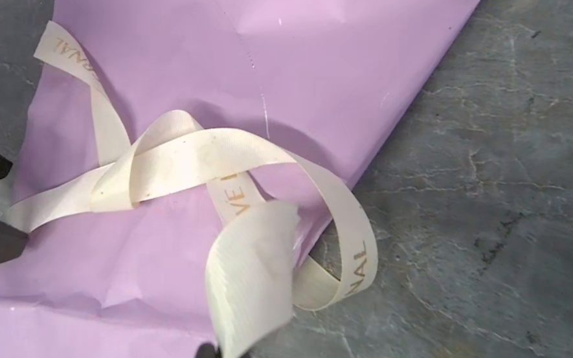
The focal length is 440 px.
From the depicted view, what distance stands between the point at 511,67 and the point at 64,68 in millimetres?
263

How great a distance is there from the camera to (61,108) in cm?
26.3

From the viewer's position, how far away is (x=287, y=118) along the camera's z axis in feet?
0.791

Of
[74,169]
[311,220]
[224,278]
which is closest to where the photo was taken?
[224,278]

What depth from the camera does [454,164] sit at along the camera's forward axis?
0.248 meters

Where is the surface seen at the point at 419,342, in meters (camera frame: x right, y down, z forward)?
(0.062, 0.072, 0.236)

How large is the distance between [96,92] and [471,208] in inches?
8.67

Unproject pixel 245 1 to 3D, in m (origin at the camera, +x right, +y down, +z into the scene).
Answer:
(-0.025, -0.102, 0.256)

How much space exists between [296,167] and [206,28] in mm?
102

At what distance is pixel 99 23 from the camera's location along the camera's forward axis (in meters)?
0.270

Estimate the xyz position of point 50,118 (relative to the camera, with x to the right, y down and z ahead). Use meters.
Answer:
(-0.154, -0.037, 0.263)

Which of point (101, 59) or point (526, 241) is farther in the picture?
point (101, 59)

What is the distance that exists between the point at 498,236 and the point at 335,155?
86mm

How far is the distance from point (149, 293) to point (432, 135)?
0.172m

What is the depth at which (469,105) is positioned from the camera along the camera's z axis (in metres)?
0.253

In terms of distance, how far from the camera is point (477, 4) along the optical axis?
236 millimetres

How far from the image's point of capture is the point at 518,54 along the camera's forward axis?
254 mm

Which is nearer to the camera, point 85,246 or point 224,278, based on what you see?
point 224,278

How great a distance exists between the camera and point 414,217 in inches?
9.72

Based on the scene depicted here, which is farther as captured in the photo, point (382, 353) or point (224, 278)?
point (382, 353)

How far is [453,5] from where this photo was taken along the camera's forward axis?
0.234 metres

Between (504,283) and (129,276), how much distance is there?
0.187 m

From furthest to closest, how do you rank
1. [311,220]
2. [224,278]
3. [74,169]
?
[74,169]
[311,220]
[224,278]
